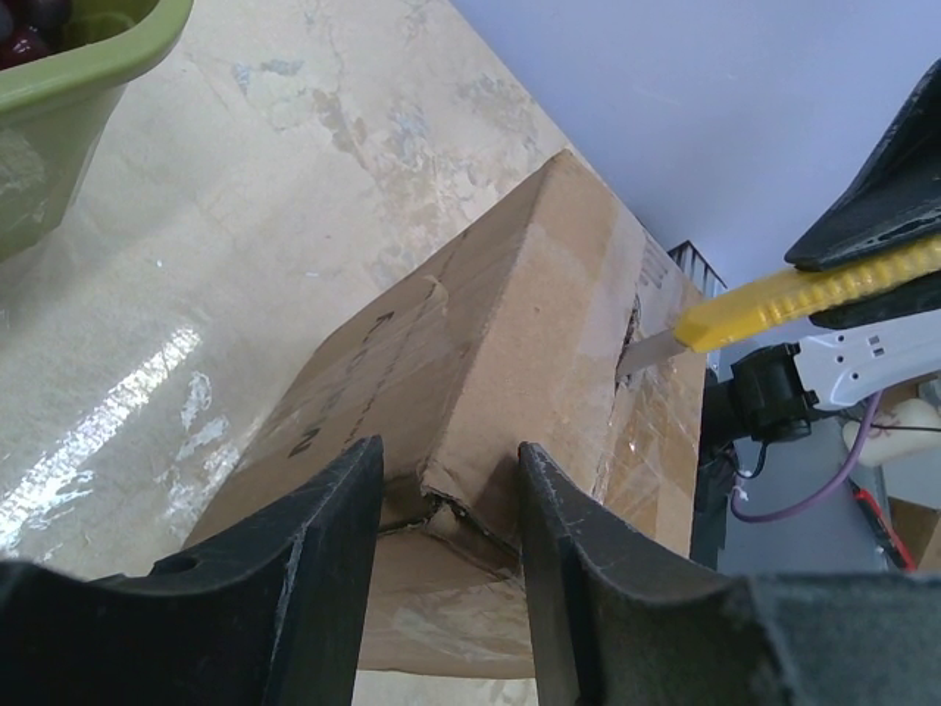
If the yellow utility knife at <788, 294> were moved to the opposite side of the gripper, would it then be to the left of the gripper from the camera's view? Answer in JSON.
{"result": "yes"}

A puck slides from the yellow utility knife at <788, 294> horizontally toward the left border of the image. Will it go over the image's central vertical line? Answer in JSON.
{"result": "yes"}

